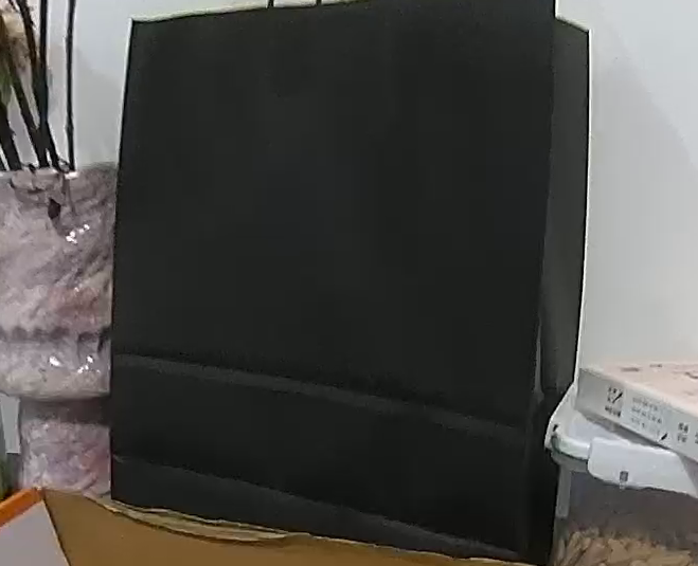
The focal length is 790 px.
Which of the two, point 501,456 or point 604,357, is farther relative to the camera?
point 604,357

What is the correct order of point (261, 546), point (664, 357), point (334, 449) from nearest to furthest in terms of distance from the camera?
point (261, 546)
point (334, 449)
point (664, 357)

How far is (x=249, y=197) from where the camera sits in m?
0.41

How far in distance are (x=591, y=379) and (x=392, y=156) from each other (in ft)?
0.47

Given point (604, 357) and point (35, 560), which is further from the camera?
point (604, 357)

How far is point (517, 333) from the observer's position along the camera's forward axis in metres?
0.34

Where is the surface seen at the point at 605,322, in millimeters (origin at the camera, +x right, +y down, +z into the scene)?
(148, 19, 442)

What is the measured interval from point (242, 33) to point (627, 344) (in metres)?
0.28

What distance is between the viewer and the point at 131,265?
44.4cm

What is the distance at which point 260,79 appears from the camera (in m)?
0.40

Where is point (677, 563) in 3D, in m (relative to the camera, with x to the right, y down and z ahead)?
(0.157, 0.125, 0.331)

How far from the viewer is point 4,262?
46.3 cm

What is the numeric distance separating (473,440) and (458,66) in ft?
0.57

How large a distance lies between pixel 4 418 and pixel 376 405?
11.92 inches

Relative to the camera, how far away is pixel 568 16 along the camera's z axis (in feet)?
1.42

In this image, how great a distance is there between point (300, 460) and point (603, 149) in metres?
0.24

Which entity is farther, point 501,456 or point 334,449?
point 334,449

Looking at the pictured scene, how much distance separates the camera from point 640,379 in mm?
357

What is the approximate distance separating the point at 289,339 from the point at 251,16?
0.17m

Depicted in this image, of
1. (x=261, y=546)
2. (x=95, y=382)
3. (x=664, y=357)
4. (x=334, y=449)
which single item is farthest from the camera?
(x=95, y=382)

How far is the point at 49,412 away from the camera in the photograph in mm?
485

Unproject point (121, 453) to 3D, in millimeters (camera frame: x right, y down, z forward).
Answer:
(-139, 100, 456)

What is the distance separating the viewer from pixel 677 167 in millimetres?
416
